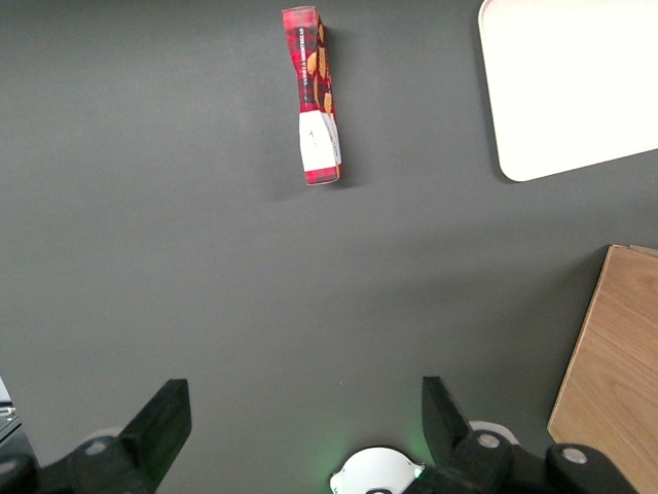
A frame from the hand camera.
Q1. Given point (19, 288) and point (394, 78), return the one closer to the camera.
A1. I'd say point (394, 78).

Q2. Which is farther away in this picture, point (425, 407) or point (605, 451)?
A2. It would be point (605, 451).

Q3. Tell me if point (625, 459) is nearer to the camera than 30 cm. Answer yes or no.
A3. no

Q4. How far from the camera would you say point (511, 351) is?
A4. 69.2 cm.

Q5. Estimate the camera's range to point (282, 59).
A5. Approximately 58.1 cm.

